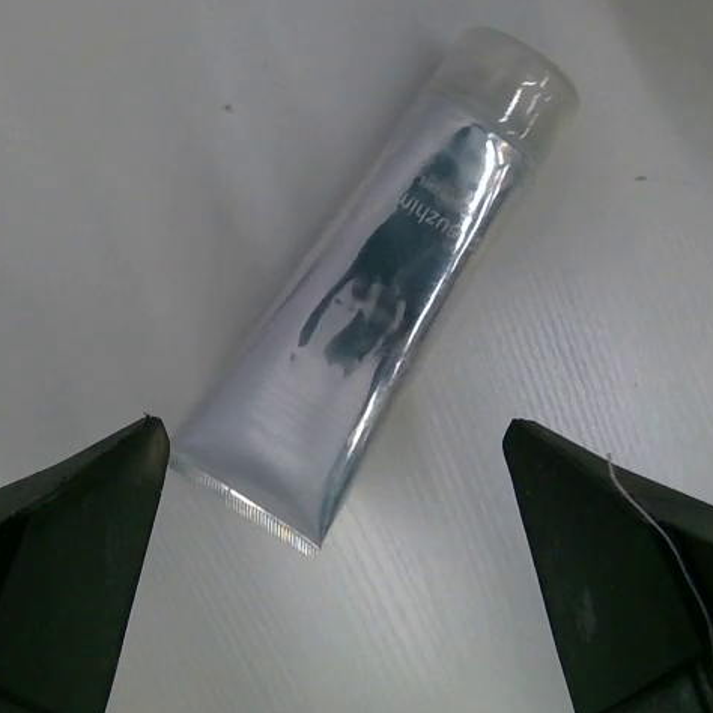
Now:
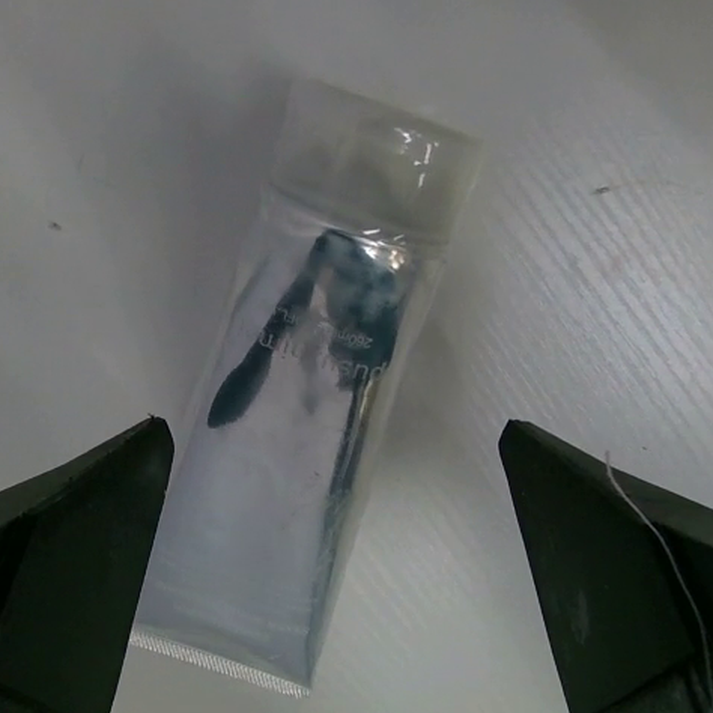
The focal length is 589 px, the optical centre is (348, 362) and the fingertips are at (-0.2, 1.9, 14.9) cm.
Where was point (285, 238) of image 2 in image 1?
[438, 123]
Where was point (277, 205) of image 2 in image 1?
[435, 103]
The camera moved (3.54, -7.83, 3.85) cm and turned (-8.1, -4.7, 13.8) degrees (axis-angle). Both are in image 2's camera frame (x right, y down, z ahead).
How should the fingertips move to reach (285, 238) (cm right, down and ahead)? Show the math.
Match in image 1: (438, 123)
Lens distortion: small
With the camera's turn undone = (438, 123) rotated by (8.1, 4.7, -13.8) degrees = (421, -6)
Parallax in y = -6 - 238 = -244 px
Pixels from centre = -6 - 362 = -368 px
Depth = (focal length × move down - pixels from centre × move ahead) / parallax = (589 × (-7.83) - (-368) × 3.85) / (-244) = (-4611.87 - (-1416.8)) / (-244) = -3195.07 / (-244) = 13.1 cm
Right of the camera = (x - centre x) × depth / focal length = (285 - 348) × 13.1 / 589 = -1.4 cm
Down from the camera = (y - centre y) × depth / focal length = (238 - 362) × 13.1 / 589 = -2.8 cm
From the fingertips = (right, down, depth) - fingertips = (-1.4, -2.8, 13.1) - (-0.2, 1.9, 14.9) = (-1.2, -4.7, -1.8) cm
Would closing now pinch that exact spot? no
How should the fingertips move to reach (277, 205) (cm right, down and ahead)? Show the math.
Match in image 1: (435, 103)
Lens distortion: small
With the camera's turn undone = (435, 103) rotated by (8.1, 4.7, -13.8) degrees = (412, -28)
Parallax in y = -28 - 205 = -233 px
Pixels from centre = -28 - 362 = -390 px
Depth = (focal length × move down - pixels from centre × move ahead) / parallax = (589 × (-7.83) - (-390) × 3.85) / (-233) = (-4611.87 - (-1501.5)) / (-233) = -3110.37 / (-233) = 13.3 cm
Right of the camera = (x - centre x) × depth / focal length = (277 - 348) × 13.3 / 589 = -1.6 cm
Down from the camera = (y - centre y) × depth / focal length = (205 - 362) × 13.3 / 589 = -3.5 cm
From the fingertips = (right, down, depth) - fingertips = (-1.6, -3.5, 13.3) - (-0.2, 1.9, 14.9) = (-1.4, -5.4, -1.6) cm
Would closing now pinch that exact spot? no
